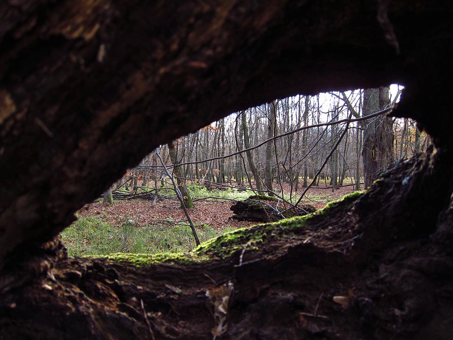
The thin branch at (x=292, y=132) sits 9.4 feet from the camera.
